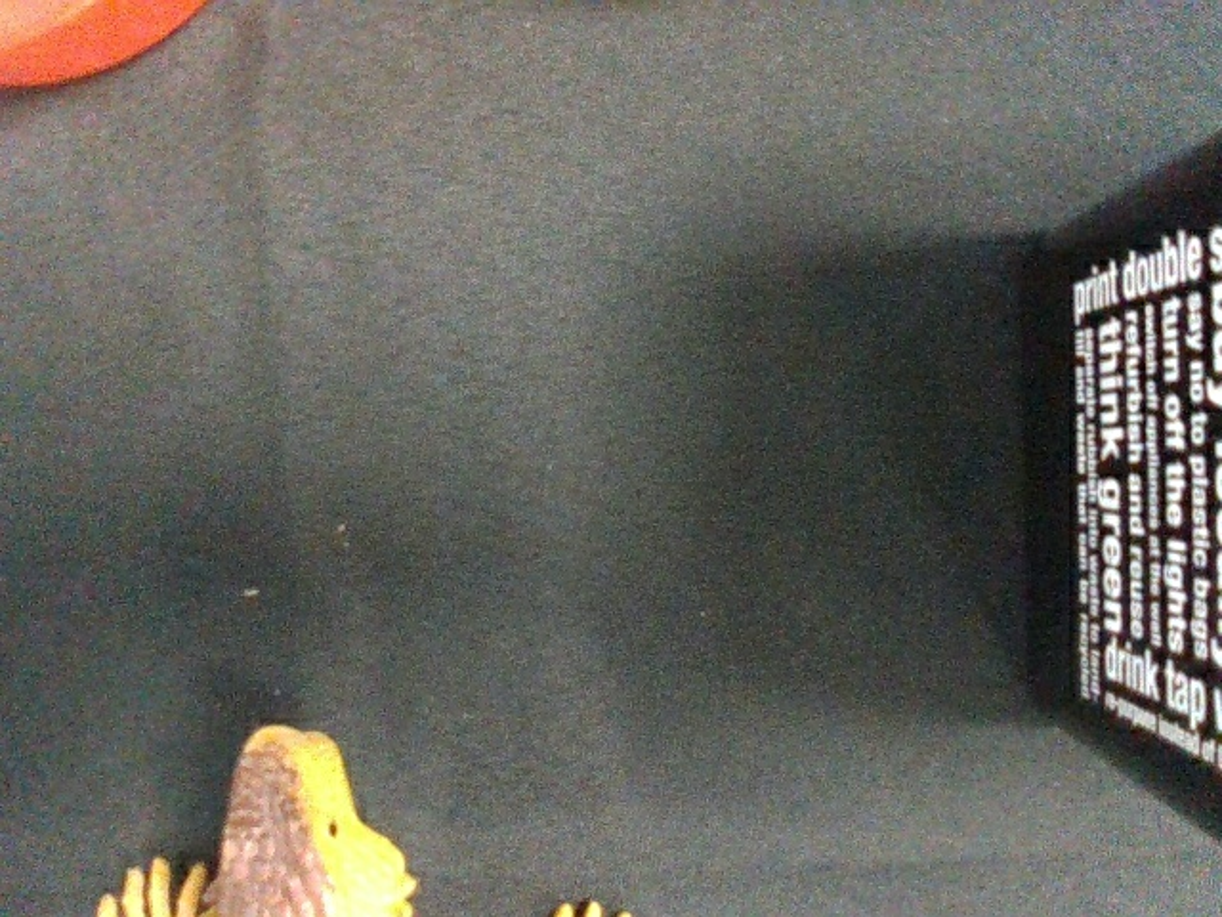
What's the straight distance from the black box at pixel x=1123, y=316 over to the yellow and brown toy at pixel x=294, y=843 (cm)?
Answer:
14.8 centimetres.
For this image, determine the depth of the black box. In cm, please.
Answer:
17.5 centimetres.
